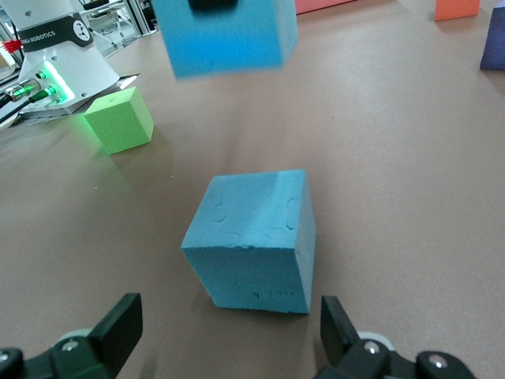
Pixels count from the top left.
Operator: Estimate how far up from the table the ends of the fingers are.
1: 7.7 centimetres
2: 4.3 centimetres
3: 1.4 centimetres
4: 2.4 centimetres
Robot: 4
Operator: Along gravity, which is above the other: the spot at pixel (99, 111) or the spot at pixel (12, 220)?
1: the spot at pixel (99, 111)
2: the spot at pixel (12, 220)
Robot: 1
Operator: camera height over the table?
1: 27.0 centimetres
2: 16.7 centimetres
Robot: 2
